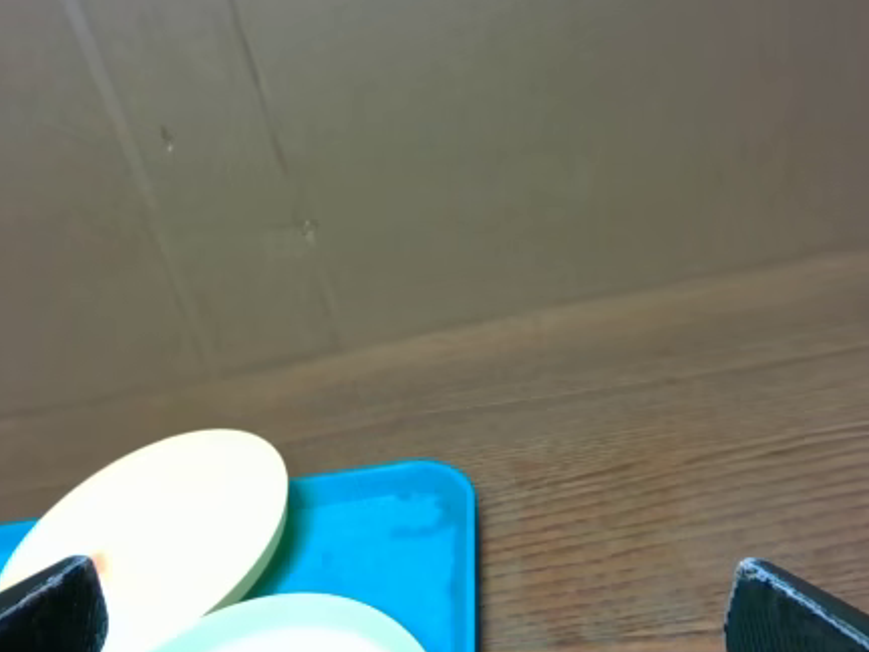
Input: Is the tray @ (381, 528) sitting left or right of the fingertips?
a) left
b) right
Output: a) left
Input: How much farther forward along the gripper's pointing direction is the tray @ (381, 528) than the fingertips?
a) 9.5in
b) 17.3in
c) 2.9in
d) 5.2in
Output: a) 9.5in
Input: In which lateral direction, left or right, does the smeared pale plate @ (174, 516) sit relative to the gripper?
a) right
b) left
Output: b) left
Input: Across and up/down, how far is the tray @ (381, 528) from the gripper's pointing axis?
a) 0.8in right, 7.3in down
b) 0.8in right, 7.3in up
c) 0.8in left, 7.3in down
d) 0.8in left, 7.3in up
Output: c) 0.8in left, 7.3in down
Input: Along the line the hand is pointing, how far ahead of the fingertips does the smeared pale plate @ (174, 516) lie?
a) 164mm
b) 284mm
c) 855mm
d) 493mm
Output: b) 284mm
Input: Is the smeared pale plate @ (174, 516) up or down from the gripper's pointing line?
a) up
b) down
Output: b) down
